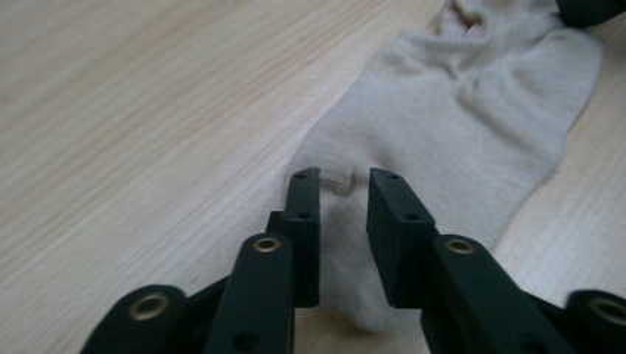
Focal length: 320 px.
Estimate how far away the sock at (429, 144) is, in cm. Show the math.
Physical span ≈ 8.3 cm
Edges: (356, 82), (512, 214)
Span in the image = √((512 − 356)² + (214 − 82)²) = 204 px
Distance from the camera = focal length × physical span / span in the image = 320 × 8.3 / 204 = 13.0 cm
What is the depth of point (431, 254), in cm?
6.9
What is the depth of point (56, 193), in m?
0.128
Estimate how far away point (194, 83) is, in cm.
15.0
